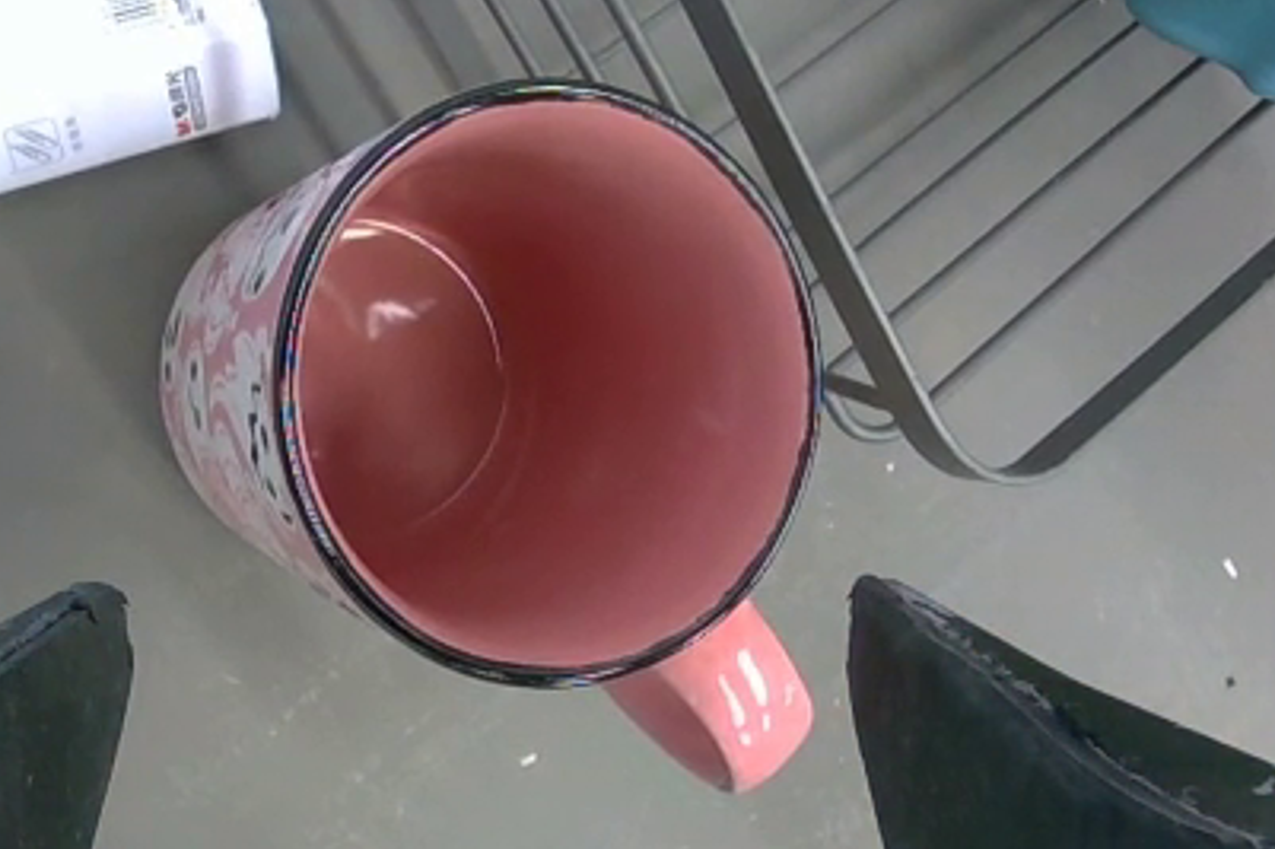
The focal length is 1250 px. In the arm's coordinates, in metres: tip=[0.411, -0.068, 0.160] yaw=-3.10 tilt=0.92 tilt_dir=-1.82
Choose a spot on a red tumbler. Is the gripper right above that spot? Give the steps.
Red tumbler: pixel (507, 370)
Where the gripper would land: (421, 590)
Offset right in the picture ≈ 0.053 m
Offset up in the picture ≈ 0.038 m
Picture right, in the arm's axes = (cos(yaw), sin(yaw)) = (cos(-3.10), sin(-3.10)) = (-0.999, -0.042)
Picture up, in the arm's axes = (-sin(yaw), cos(yaw)) = (0.042, -0.999)
Move = offset right × picture right + offset up × picture up = 0.053 × (-0.999, -0.042) + 0.038 × (0.042, -0.999) = (-0.051, -0.040) m
Goal = tip + move = (0.411, -0.068) + (-0.051, -0.040) = (0.360, -0.108) m
Distance to move = √((-0.051)² + (-0.040)²) = 0.065 m
Lined up (within 0.02 m)? 0.065 ≥ 0.02, so no
